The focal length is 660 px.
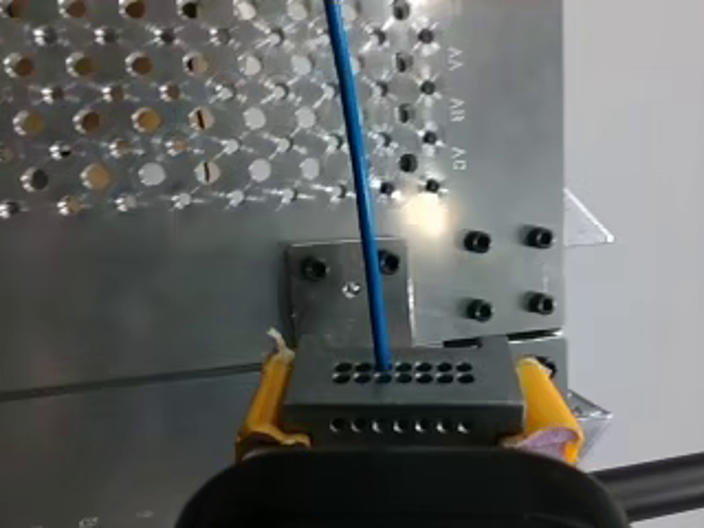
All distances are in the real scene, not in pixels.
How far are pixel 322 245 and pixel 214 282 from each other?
45 millimetres

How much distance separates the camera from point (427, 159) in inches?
10.90

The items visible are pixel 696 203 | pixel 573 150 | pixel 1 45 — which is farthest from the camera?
pixel 696 203

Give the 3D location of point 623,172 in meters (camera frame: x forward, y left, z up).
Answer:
(0.313, -0.131, 0.044)

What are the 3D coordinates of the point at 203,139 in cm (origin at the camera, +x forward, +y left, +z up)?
(25.9, 5.6, 4.7)

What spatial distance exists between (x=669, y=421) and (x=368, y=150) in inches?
9.10

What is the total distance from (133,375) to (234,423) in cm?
4.4

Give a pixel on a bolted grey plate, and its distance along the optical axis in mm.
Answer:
(350, 289), 274 mm

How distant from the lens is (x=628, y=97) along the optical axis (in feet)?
1.005

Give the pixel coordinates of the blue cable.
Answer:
(361, 183)

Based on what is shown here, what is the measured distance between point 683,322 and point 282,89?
23.7cm

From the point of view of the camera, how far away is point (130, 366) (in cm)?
26.4

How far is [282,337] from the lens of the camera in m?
0.269

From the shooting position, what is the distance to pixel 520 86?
28.1 centimetres

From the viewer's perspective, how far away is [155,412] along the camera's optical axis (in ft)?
0.878

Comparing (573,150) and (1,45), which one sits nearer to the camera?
(1,45)

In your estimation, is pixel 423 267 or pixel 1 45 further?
pixel 423 267

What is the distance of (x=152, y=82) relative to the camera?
0.830 feet

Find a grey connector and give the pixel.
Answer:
[403, 390]

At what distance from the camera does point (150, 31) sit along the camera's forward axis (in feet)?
0.824
